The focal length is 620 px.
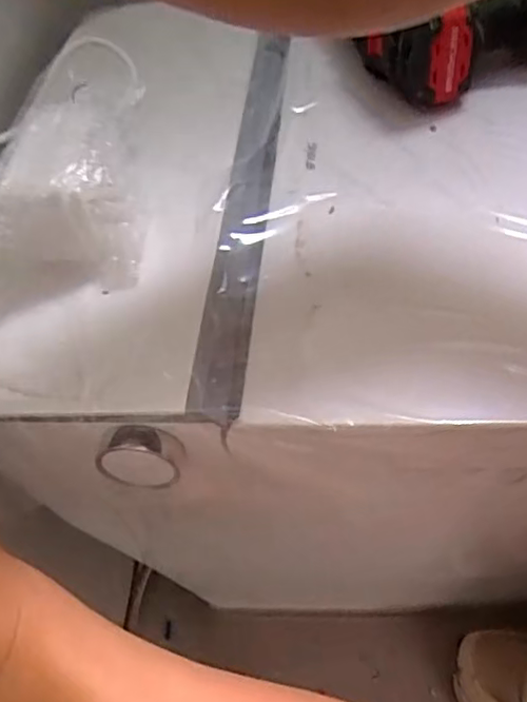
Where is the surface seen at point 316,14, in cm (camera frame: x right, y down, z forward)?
(2.1, -11.9, 23.1)

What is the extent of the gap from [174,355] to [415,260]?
0.14 meters

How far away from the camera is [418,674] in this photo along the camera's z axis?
554 millimetres

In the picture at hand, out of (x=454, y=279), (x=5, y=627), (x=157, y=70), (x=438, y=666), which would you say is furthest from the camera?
(x=438, y=666)

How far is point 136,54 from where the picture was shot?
392 mm

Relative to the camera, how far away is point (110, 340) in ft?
0.99

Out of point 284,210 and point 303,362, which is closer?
point 303,362

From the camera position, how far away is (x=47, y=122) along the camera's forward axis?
0.33m

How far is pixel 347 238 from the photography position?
341 mm

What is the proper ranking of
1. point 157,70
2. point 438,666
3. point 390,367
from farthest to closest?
point 438,666
point 157,70
point 390,367

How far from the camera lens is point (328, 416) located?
0.881 feet

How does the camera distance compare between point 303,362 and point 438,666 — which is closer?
point 303,362

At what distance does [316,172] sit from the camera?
37.0 cm

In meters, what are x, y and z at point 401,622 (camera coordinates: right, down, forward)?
(0.137, 0.270, 0.580)

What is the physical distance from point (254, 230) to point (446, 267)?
0.10 metres

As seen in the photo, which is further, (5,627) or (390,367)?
(390,367)

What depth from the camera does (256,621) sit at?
60.2cm

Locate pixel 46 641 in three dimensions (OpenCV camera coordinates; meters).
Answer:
(-0.079, 0.109, 0.234)

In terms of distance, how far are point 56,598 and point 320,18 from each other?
0.24m

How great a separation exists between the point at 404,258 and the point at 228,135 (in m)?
0.13

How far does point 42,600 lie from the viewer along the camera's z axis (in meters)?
0.24

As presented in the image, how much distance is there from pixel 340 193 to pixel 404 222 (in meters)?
0.04

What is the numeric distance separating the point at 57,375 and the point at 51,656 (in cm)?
11.8
